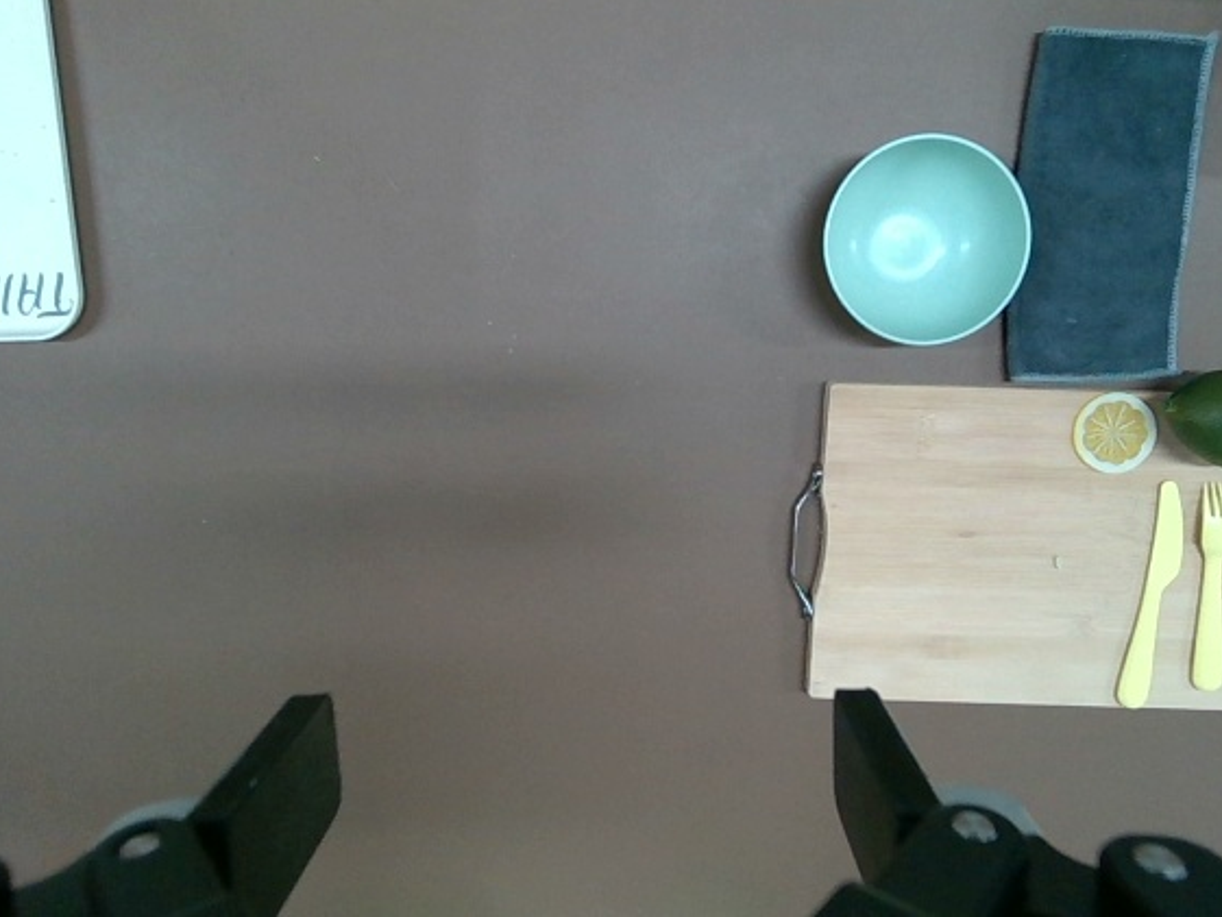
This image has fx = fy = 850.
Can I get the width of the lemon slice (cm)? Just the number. 5.7
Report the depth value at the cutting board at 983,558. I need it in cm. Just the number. 60.7
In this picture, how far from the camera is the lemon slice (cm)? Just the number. 59.1
